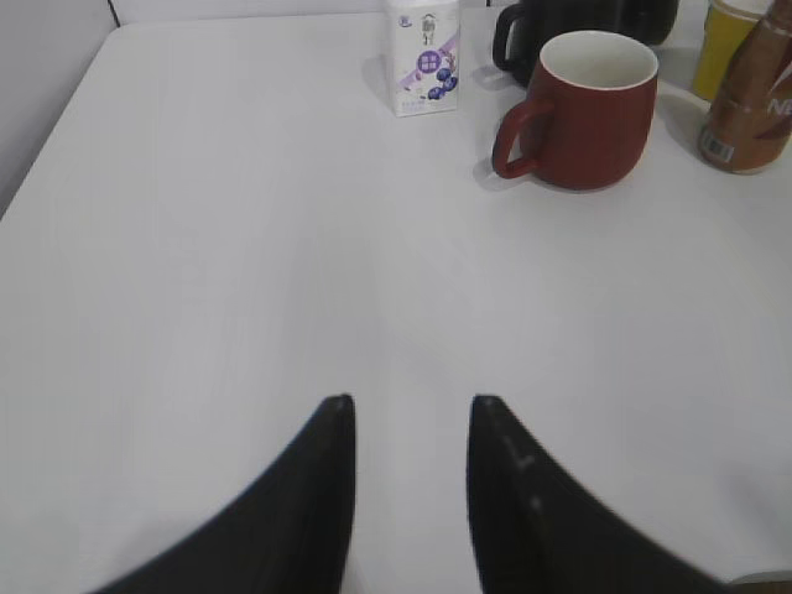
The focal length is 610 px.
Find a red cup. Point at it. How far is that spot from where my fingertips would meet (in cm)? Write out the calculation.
Where the fingertips would meet: at (410, 455), depth ≈ 12.0 cm
Red cup: at (582, 123), depth ≈ 40.1 cm
Forward = object depth - fingertip depth = 40.1 - 12.0 = 28.1 cm
Right of the fingertips ≈ 11.9 cm
Down from the fingertips ≈ -13.5 cm
Total distance = sqrt(forward^2 + right^2 + down^2) = sqrt(28.1^2 + 11.9^2 + (-13.5)^2) = 33.4 cm
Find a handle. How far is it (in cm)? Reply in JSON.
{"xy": [521, 114], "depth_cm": 40.7}
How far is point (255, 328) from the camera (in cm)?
36.6
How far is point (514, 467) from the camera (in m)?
0.089
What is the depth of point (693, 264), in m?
0.390
